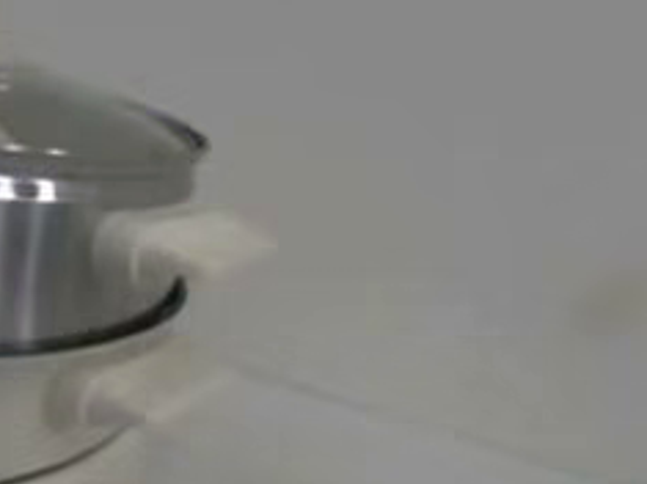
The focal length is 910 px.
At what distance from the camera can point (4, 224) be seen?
0.310 metres

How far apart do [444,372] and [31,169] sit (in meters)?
0.475

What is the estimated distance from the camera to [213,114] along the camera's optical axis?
754 mm

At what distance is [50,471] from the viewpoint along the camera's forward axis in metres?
0.355

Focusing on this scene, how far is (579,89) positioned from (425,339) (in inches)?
8.88

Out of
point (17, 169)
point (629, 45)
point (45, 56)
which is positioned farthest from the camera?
point (45, 56)

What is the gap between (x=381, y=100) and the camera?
719 mm

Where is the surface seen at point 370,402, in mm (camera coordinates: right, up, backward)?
(39, -133, -739)

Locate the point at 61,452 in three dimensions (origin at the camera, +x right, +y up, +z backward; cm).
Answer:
(-10.1, -8.2, -35.2)

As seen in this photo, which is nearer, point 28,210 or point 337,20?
point 28,210

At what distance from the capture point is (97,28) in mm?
764

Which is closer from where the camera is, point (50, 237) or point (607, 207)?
point (50, 237)

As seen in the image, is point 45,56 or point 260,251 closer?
point 260,251

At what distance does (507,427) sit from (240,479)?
251 mm

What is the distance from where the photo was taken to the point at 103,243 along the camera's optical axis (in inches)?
13.42

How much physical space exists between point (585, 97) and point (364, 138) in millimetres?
171

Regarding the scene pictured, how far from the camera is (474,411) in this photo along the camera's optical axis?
2.378 ft

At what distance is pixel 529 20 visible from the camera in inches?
26.77

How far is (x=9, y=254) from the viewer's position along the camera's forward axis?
0.313 metres

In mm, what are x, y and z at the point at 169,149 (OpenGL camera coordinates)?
(-64, 38, -389)

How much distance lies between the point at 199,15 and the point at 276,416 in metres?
0.324

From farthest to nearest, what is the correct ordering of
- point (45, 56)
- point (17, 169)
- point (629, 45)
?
point (45, 56) > point (629, 45) > point (17, 169)
